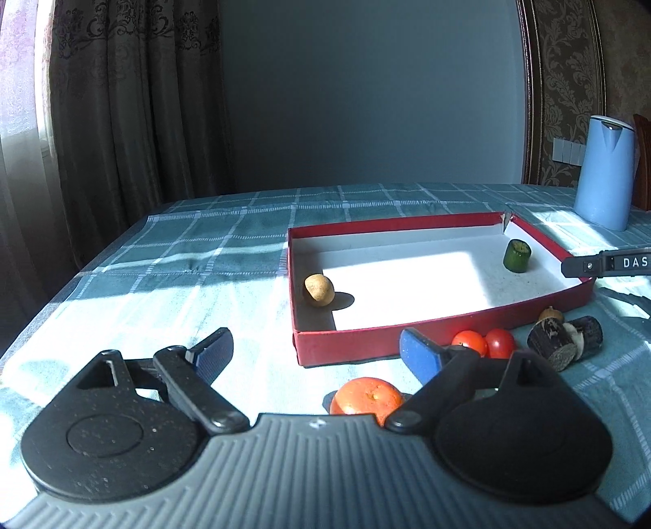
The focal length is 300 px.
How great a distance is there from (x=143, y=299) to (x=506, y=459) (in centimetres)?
34.4

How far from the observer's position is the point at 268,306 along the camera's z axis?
11.11 inches

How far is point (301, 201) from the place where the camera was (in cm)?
57.5

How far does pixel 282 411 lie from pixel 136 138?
841mm

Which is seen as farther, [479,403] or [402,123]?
[402,123]

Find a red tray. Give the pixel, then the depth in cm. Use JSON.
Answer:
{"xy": [346, 349], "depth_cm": 20.4}

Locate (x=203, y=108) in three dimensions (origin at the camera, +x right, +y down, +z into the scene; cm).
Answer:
(-45.4, -59.4, 104.6)

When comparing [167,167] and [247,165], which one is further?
[247,165]

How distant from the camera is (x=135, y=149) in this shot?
27.92 inches

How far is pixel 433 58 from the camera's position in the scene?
2.965ft

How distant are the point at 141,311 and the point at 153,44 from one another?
0.920 m

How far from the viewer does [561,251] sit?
10.98 inches

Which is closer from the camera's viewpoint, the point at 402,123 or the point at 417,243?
the point at 417,243

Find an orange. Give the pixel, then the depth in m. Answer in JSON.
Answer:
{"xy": [366, 397], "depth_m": 0.154}

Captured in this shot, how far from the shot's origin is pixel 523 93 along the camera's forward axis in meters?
0.800

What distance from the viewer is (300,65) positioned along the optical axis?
41.38 inches

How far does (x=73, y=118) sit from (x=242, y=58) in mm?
778

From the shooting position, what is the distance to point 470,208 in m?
0.494

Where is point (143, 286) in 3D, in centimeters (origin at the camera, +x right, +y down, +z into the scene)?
(-20.7, 3.4, 31.9)
